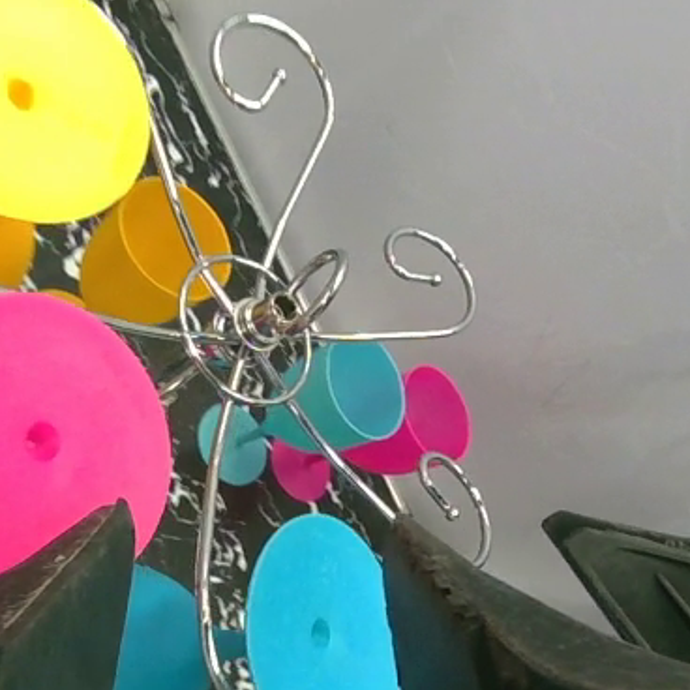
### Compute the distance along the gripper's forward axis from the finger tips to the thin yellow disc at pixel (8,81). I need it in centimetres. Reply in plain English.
Close to 11.9cm.

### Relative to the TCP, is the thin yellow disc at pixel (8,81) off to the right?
nope

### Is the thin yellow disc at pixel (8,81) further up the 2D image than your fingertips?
Yep.

